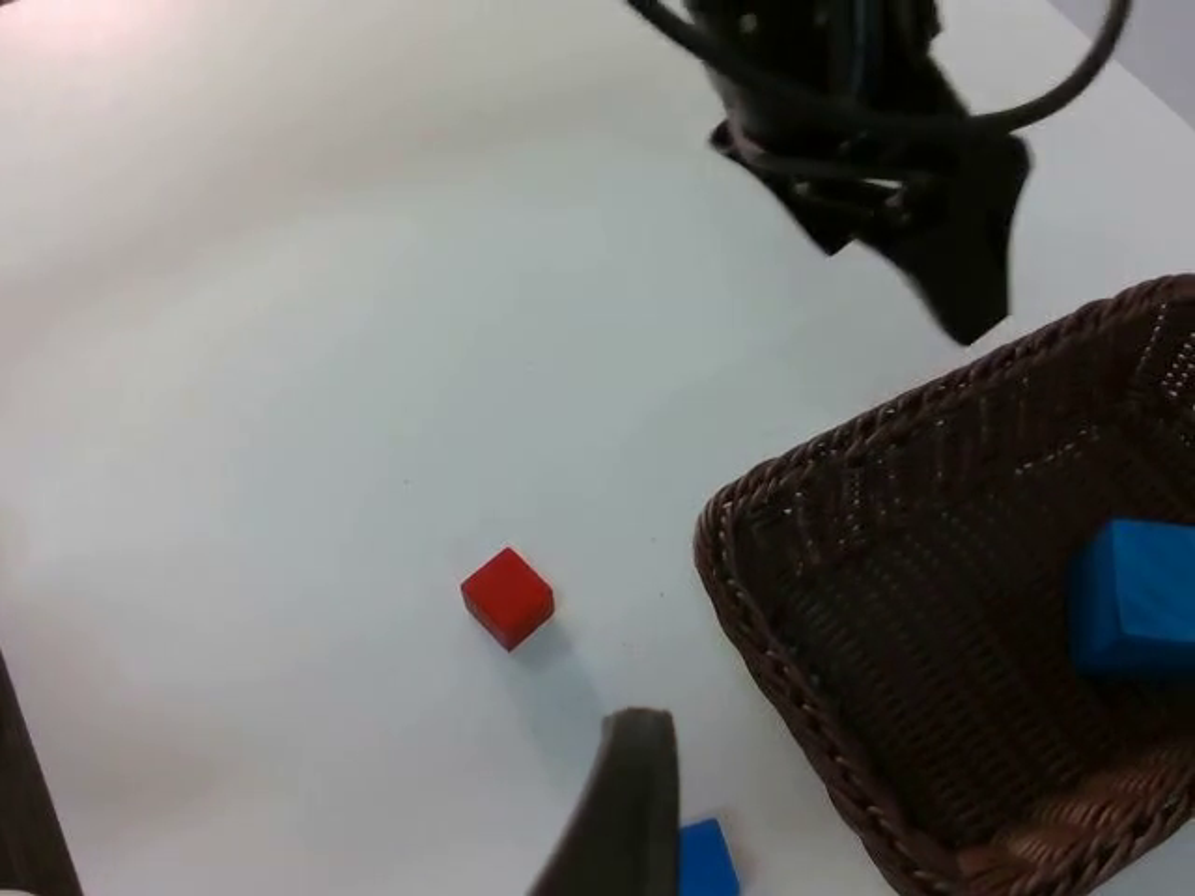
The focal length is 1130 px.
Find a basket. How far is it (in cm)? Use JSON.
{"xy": [882, 564], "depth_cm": 51.5}
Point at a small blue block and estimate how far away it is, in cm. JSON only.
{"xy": [706, 868], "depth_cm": 43.1}
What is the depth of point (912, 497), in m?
0.52
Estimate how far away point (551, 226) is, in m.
0.62
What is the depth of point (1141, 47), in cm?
66.7
